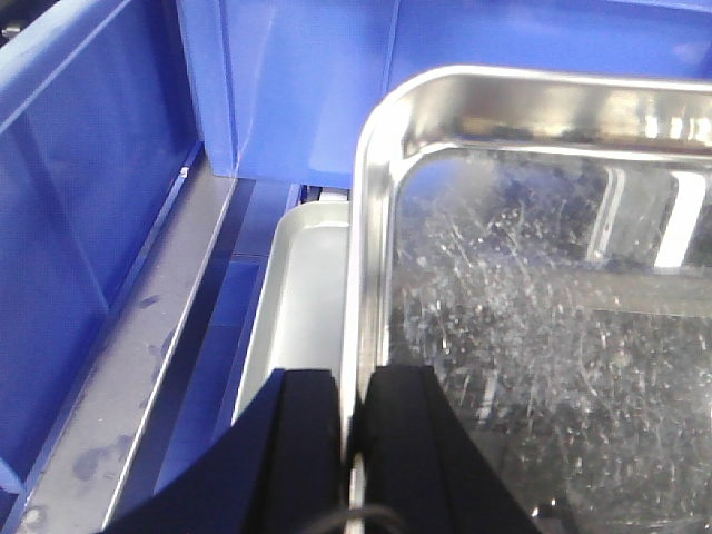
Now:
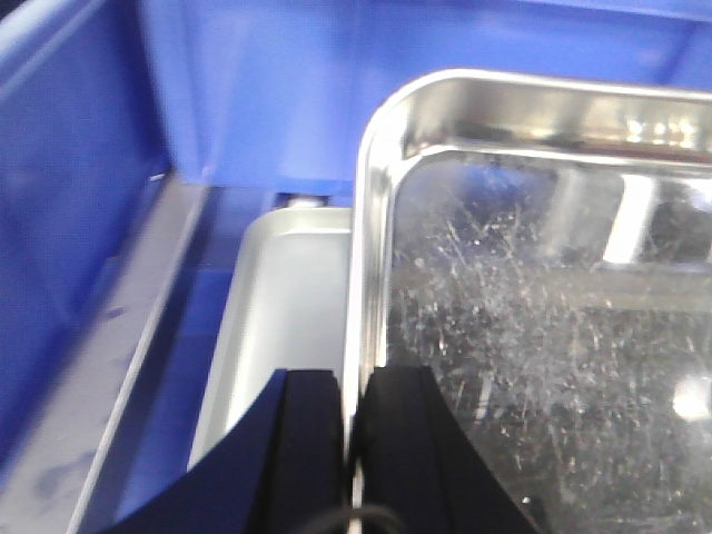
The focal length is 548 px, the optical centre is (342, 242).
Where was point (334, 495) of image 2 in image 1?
on the gripper
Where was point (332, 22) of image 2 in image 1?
[357, 17]
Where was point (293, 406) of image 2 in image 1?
on the gripper
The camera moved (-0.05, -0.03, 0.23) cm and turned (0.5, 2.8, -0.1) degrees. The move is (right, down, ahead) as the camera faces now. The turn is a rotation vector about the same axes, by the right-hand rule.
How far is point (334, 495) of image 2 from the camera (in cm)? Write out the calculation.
Same point in image 1: it moves with the camera, so can't triangulate
Depth ≈ 7.7 cm
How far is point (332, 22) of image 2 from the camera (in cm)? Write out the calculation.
Same point in image 1: (357, 17)
Lens distortion: small
With the camera's turn undone = (357, 17) rotated by (-0.5, -2.8, 0.1) degrees = (331, 23)
Shift in x = 331 − 332 = -1 px, too small to triangulate
Depth ≈ 31.7 cm
